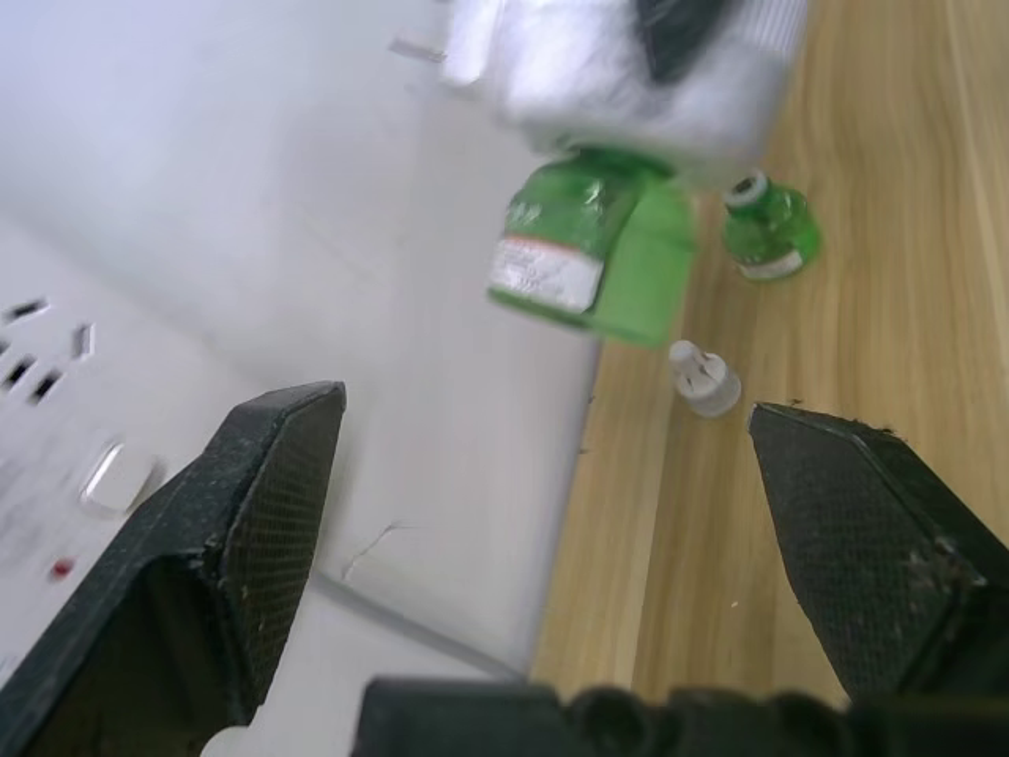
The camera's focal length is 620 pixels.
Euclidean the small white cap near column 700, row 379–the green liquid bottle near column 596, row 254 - 19.8 cm
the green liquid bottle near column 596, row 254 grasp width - 4.6 cm
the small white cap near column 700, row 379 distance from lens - 31.8 cm
